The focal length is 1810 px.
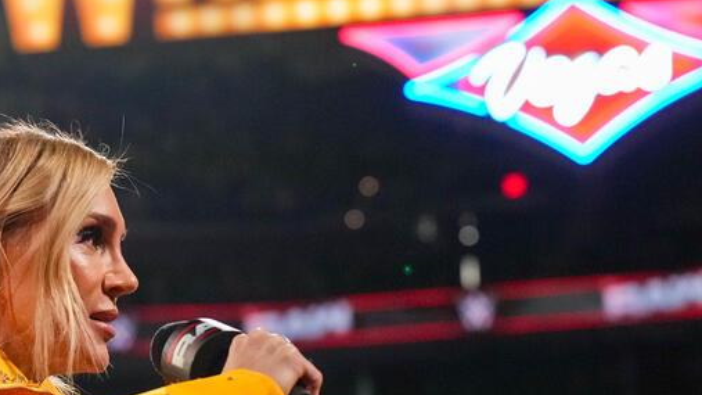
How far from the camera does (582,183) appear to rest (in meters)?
20.3

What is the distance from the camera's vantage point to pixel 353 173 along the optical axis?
65.5 feet

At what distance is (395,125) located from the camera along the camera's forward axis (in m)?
20.4

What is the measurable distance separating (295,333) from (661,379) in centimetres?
426

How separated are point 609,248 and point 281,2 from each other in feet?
26.4

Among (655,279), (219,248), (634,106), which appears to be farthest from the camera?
(219,248)

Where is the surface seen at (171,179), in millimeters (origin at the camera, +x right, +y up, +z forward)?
(-1927, 193, 19457)

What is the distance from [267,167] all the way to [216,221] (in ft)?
2.84

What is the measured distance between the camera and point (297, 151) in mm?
20152

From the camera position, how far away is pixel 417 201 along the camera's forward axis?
19225mm

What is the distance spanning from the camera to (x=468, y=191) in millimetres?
19762

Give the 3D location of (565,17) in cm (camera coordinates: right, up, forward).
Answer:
(129, 108, 1089)

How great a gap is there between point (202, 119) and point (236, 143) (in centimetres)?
46

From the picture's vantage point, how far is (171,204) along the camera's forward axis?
19.4m

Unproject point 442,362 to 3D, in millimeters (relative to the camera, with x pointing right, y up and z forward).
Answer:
(1004, -1809, 19900)

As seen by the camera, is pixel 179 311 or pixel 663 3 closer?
pixel 663 3

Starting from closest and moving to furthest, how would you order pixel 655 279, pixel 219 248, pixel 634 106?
pixel 634 106 < pixel 655 279 < pixel 219 248

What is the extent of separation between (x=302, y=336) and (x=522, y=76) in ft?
23.0

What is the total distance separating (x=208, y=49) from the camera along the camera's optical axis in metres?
11.5

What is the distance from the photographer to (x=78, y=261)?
6.09 ft

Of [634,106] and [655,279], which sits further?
[655,279]

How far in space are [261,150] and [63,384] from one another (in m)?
18.0
